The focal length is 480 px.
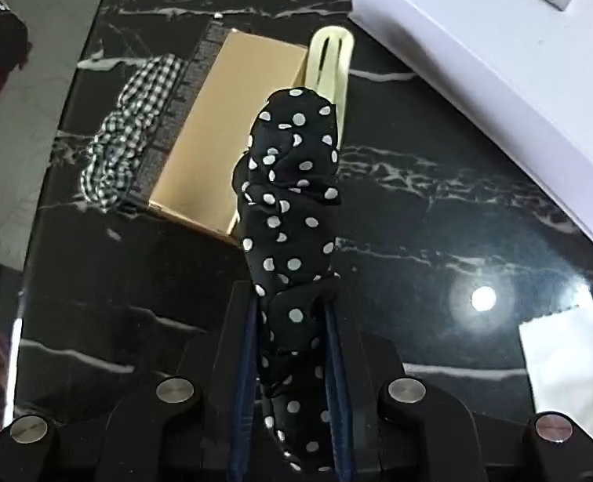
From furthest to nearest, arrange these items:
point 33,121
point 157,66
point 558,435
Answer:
1. point 33,121
2. point 157,66
3. point 558,435

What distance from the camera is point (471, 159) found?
0.776 ft

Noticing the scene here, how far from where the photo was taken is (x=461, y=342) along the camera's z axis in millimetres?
224

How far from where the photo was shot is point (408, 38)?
22.5 centimetres

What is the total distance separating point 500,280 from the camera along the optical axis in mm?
225

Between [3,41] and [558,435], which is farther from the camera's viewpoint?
[3,41]

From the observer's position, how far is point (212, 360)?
95 mm

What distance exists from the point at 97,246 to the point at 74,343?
2.31 inches

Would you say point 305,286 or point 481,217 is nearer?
point 305,286

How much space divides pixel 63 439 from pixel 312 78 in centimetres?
19.5

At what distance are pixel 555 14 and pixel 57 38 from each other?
68.5 centimetres

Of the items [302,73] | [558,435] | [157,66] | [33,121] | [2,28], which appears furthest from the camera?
[33,121]

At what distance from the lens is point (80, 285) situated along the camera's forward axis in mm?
259

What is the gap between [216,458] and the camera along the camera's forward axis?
0.236 ft

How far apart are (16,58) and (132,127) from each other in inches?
4.96

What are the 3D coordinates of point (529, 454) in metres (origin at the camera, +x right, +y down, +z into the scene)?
(0.038, 0.037, 0.069)

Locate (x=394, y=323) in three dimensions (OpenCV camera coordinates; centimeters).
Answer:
(4.7, 4.1, 23.1)

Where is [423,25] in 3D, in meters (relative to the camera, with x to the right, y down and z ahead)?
(0.059, -0.098, 0.202)

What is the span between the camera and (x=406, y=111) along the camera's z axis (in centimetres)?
24.6

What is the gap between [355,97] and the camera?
0.252 meters

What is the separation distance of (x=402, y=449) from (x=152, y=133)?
0.710ft

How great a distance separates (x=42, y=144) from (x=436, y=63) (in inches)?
22.65

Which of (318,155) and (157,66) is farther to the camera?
(157,66)
